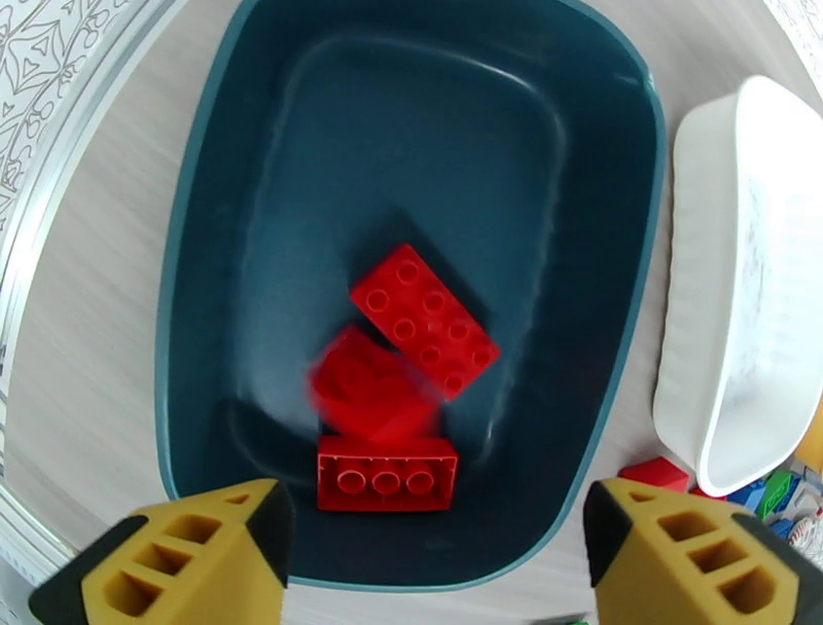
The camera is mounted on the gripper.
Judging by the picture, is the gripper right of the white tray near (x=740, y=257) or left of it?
left
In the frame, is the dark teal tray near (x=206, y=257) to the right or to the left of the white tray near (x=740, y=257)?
left
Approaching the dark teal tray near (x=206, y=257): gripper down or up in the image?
up
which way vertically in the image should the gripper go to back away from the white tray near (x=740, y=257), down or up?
down
